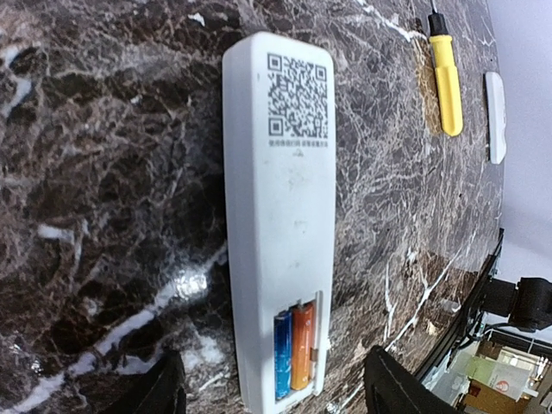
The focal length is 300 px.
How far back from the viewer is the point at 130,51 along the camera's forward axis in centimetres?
7.4

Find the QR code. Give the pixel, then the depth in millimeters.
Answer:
(297, 95), 87 millimeters

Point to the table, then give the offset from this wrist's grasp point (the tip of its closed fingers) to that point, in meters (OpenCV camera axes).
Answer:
(103, 172), offset (-0.050, -0.064, -0.017)

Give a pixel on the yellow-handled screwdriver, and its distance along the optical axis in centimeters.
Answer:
[446, 86], 18.9 centimeters

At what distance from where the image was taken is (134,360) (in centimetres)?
8.7

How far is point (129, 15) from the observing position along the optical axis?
7.0 cm

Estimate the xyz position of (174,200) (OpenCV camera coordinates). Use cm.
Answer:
(-3.0, -0.2, 9.0)

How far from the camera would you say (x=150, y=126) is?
8.2cm

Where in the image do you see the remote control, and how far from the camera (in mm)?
[280,198], 88 mm

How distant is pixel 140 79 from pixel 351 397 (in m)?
0.23

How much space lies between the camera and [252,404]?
108 mm

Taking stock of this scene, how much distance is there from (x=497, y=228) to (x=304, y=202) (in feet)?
1.87

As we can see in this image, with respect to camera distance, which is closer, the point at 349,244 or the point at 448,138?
the point at 349,244

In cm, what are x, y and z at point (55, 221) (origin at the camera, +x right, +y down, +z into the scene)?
(-6.0, 0.4, 6.8)

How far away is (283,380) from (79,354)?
0.08 m

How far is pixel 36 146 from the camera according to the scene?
0.204 ft

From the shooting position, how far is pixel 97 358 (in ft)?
0.26

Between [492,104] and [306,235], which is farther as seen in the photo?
[492,104]

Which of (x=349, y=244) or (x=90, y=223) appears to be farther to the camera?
(x=349, y=244)

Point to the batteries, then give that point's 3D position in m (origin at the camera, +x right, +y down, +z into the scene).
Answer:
(293,347), at (0.010, 0.054, 0.105)

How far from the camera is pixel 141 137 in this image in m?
0.08

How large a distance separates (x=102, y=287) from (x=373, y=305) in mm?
159
